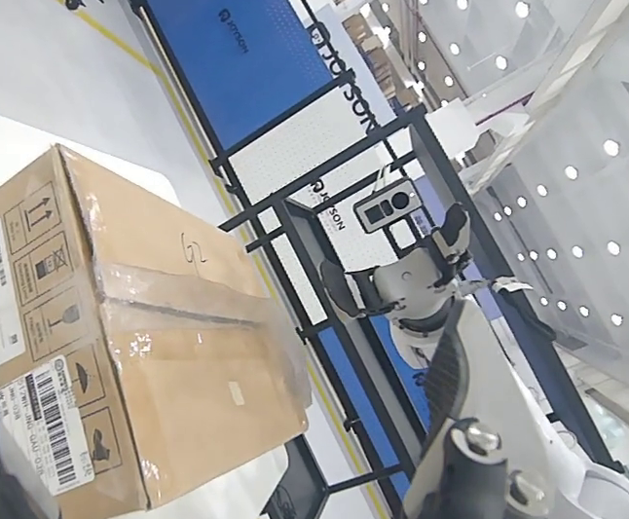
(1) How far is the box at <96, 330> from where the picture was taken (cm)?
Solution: Close to 24.8 cm.
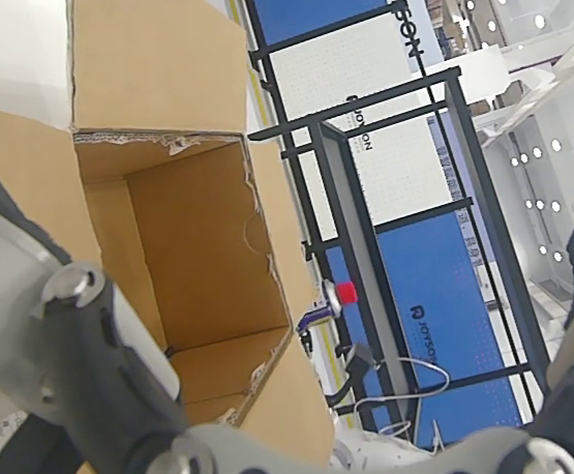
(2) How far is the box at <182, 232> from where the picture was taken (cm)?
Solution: Close to 60.3 cm.
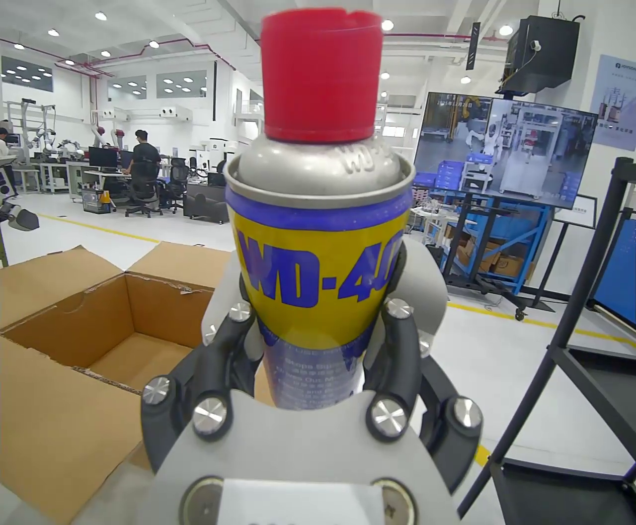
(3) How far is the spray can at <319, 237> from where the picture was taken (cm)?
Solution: Close to 6.5 cm.
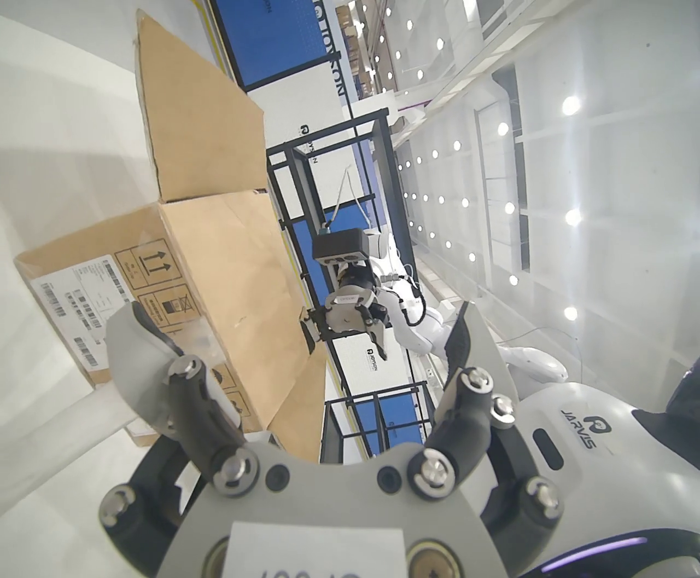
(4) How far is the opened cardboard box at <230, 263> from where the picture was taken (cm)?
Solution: Close to 25.6 cm.
